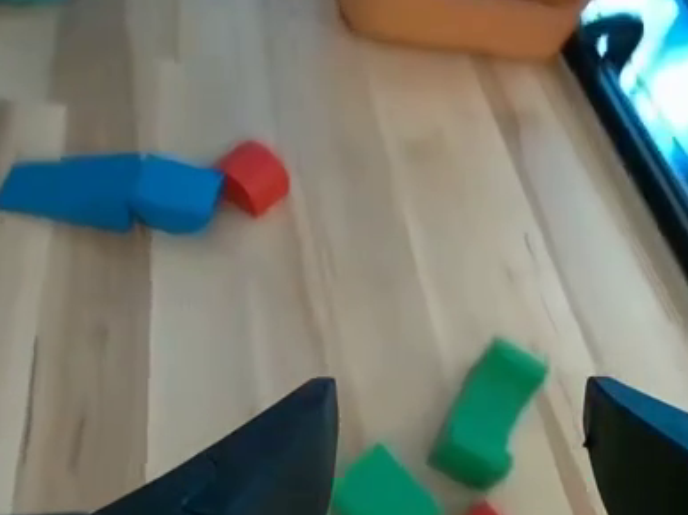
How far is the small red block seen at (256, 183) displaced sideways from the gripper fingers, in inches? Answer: Left: 3.6 inches.
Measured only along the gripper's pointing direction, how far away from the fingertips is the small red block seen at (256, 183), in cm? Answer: Roughly 20.1 centimeters.
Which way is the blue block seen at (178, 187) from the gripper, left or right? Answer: Left.
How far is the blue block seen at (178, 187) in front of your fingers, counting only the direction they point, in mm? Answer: Roughly 180 millimeters.
